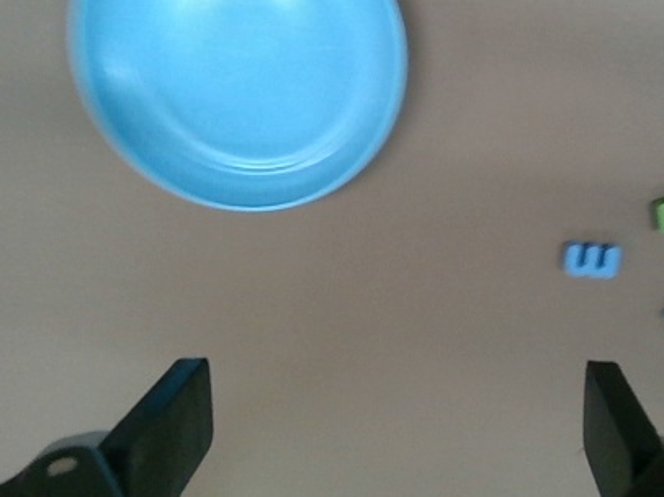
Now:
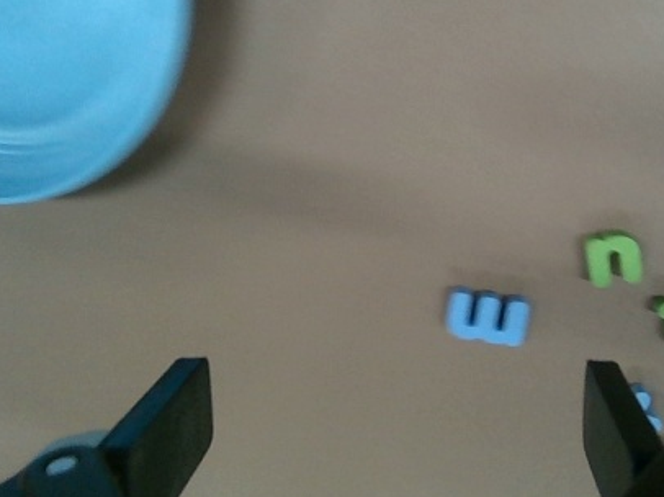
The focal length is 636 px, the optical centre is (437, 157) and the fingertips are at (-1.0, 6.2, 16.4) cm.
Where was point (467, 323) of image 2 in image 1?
[578, 265]
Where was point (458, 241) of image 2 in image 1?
[571, 210]
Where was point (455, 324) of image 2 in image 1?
[569, 267]
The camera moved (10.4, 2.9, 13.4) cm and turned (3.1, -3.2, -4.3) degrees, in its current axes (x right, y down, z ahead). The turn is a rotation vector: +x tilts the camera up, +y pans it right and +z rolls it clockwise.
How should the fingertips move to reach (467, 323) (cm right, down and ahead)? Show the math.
Same point in image 1: (578, 265)
Lens distortion: small
Corrected for the turn = (578, 265) rotated by (-3.1, 3.2, 4.3) degrees = (607, 314)
Disparity in x = 607 - 467 = 140 px
Pixels from centre = 607 - 437 = 170 px
Depth = (focal length × move right - pixels from centre × move ahead) / disparity = (636 × 10.4 - 170 × 13.4) / 140 = (6614.4 - 2278) / 140 = 4336.4 / 140 = 31.0 cm
Right of the camera = (x - centre x) × depth / focal length = (467 - 437) × 31.0 / 636 = 1.5 cm
Down from the camera = (y - centre y) × depth / focal length = (323 - 157) × 31.0 / 636 = 8.1 cm
Offset = (right, down, depth) - fingertips = (1.5, 8.1, 31.0) - (-1.0, 6.2, 16.4) = (2.5, 1.9, 14.6) cm
Between the fingers? no
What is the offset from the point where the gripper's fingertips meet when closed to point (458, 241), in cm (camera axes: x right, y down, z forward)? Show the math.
Same point in image 1: (571, 210)
Lens distortion: small
Corrected for the turn = (571, 210) rotated by (-3.1, 3.2, 4.3) degrees = (604, 257)
Disparity in x = 604 - 458 = 146 px
Pixels from centre = 604 - 437 = 167 px
Depth = (focal length × move right - pixels from centre × move ahead) / disparity = (636 × 10.4 - 167 × 13.4) / 146 = (6614.4 - 2237.8) / 146 = 4376.6 / 146 = 30.0 cm
Right of the camera = (x - centre x) × depth / focal length = (458 - 437) × 30.0 / 636 = 1.0 cm
Down from the camera = (y - centre y) × depth / focal length = (241 - 157) × 30.0 / 636 = 4.0 cm
Offset = (right, down, depth) - fingertips = (1.0, 4.0, 30.0) - (-1.0, 6.2, 16.4) = (2.0, -2.2, 13.6) cm
Between the fingers? no
